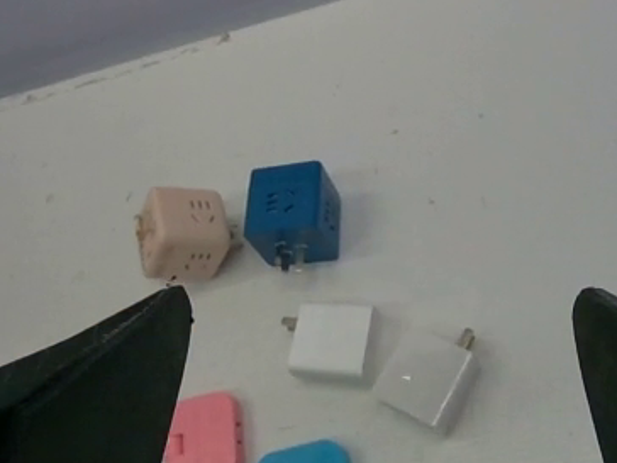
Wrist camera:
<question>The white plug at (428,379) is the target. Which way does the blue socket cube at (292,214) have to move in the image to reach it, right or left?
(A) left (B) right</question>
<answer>(B)</answer>
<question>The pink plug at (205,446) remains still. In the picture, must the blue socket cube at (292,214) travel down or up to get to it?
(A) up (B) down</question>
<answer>(B)</answer>
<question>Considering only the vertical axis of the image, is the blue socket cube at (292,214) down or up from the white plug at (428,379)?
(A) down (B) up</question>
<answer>(B)</answer>
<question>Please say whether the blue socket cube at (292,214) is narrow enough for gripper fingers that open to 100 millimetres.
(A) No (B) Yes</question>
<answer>(B)</answer>
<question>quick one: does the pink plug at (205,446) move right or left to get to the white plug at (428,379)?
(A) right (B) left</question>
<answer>(A)</answer>
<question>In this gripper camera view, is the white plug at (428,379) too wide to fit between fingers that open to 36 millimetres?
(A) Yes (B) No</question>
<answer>(A)</answer>
